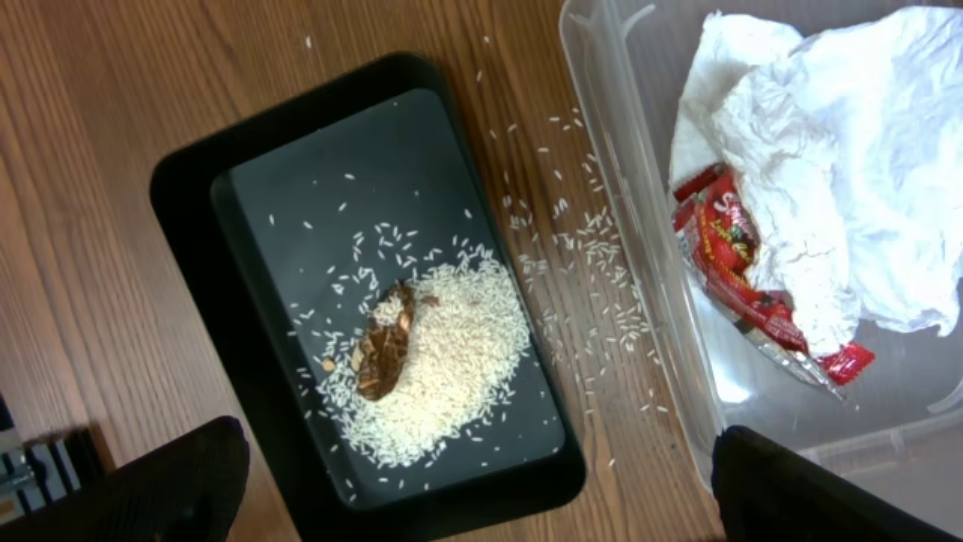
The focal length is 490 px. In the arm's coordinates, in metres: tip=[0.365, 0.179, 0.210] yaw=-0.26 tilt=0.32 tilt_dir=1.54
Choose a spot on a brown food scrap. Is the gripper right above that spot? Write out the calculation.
Brown food scrap: at (385, 337)
Spot straight below the gripper: (509, 279)
Error right in the image ≈ -0.074 m
Error up in the image ≈ -0.034 m
Image right, in the arm's axes = (cos(yaw), sin(yaw)) = (cos(-0.26), sin(-0.26)) = (0.966, -0.257)
Image up, in the arm's axes = (-sin(yaw), cos(yaw)) = (0.257, 0.966)
Move = error right · image right + error up · image up = -0.074 · (0.966, -0.257) + (-0.034) · (0.257, 0.966) = (-0.080, -0.014) m
Target = tip + move = (0.365, 0.179) + (-0.080, -0.014) = (0.285, 0.165) m
Length of the move = √((-0.080)² + (-0.014)²) = 0.081 m
Lined up (within 0.02 m)? 0.081 ≥ 0.02, so no
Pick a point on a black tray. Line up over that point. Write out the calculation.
Black tray: at (372, 128)
Spot straight below the gripper: (509, 279)
Error right in the image ≈ -0.084 m
Error up in the image ≈ 0.091 m
Image right, in the arm's axes = (cos(yaw), sin(yaw)) = (cos(-0.26), sin(-0.26)) = (0.966, -0.257)
Image up, in the arm's axes = (-sin(yaw), cos(yaw)) = (0.257, 0.966)
Move = error right · image right + error up · image up = -0.084 · (0.966, -0.257) + 0.091 · (0.257, 0.966) = (-0.058, 0.109) m
Target = tip + move = (0.365, 0.179) + (-0.058, 0.109) = (0.307, 0.288) m
Length of the move = √((-0.058)² + 0.109²) = 0.123 m
Lined up before the move (within 0.02 m)? 0.123 ≥ 0.02, so no
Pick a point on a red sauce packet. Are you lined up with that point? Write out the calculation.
Red sauce packet: at (713, 226)
Spot straight below the gripper: (509, 279)
Error right in the image ≈ 0.111 m
Error up in the image ≈ 0.036 m
Image right, in the arm's axes = (cos(yaw), sin(yaw)) = (cos(-0.26), sin(-0.26)) = (0.966, -0.257)
Image up, in the arm's axes = (-sin(yaw), cos(yaw)) = (0.257, 0.966)
Move = error right · image right + error up · image up = 0.111 · (0.966, -0.257) + 0.036 · (0.257, 0.966) = (0.116, 0.006) m
Target = tip + move = (0.365, 0.179) + (0.116, 0.006) = (0.481, 0.185) m
Length of the move = √(0.116² + 0.006²) = 0.116 m
Lined up (within 0.02 m)? 0.116 ≥ 0.02, so no
